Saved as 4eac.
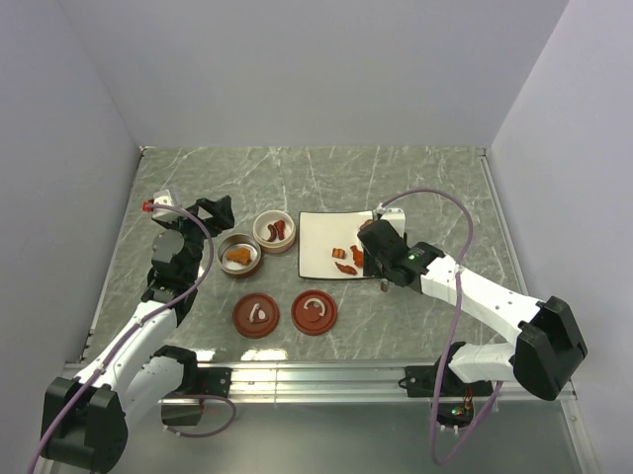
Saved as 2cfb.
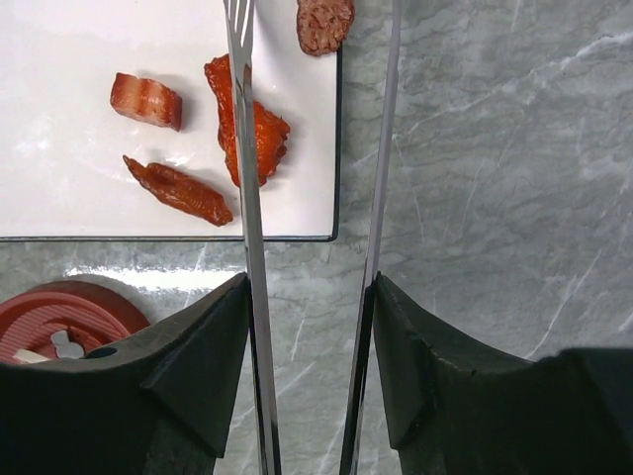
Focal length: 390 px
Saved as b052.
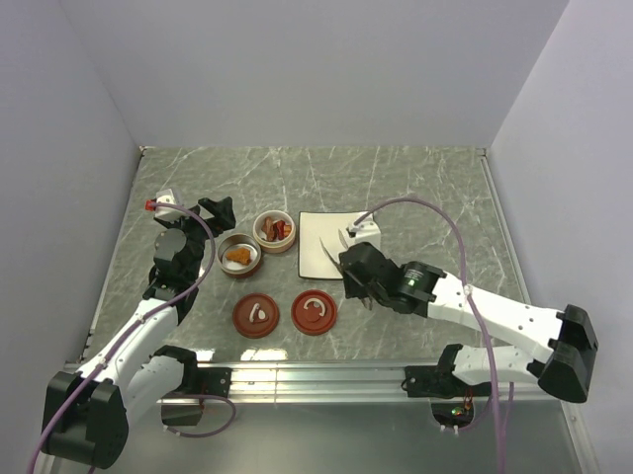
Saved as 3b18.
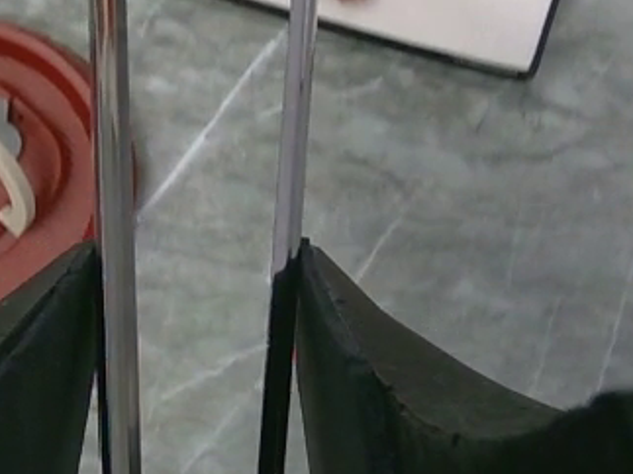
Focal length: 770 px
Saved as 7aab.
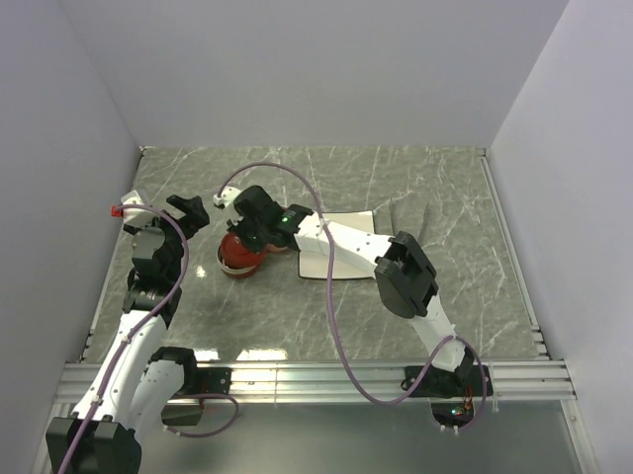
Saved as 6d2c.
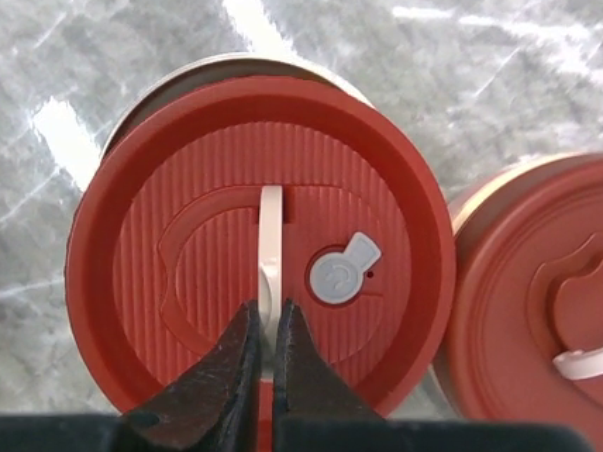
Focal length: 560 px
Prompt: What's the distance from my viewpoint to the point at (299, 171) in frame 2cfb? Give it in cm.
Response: 21.9 cm

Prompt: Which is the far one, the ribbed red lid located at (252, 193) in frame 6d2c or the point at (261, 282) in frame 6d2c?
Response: The ribbed red lid located at (252, 193) in frame 6d2c

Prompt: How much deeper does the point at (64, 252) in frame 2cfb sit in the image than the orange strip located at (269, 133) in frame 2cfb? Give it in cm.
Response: 4.8 cm

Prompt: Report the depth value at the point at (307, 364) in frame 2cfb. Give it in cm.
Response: 25.9 cm

